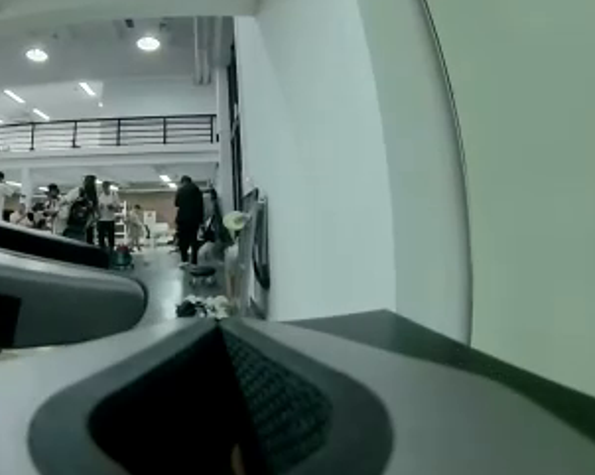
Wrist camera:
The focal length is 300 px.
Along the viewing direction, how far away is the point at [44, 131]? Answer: 4366 millimeters
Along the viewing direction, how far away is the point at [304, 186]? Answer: 1298 millimeters
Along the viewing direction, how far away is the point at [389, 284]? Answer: 741 millimeters
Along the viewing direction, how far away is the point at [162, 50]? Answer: 4476 millimeters
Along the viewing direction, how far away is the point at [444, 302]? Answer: 749 millimeters
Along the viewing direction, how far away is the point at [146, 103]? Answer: 4979 millimeters
